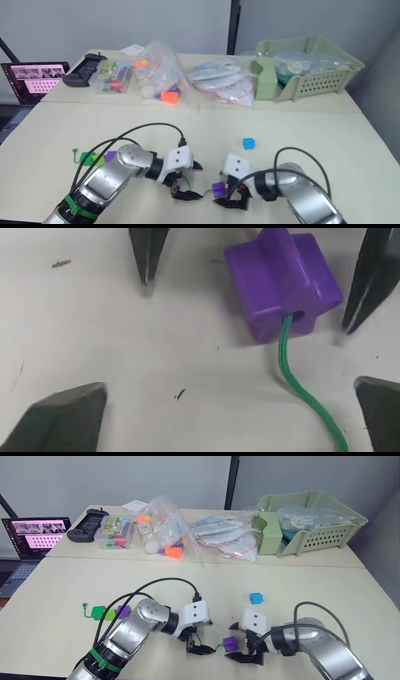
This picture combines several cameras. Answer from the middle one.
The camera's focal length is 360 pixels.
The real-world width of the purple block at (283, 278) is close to 32 mm.
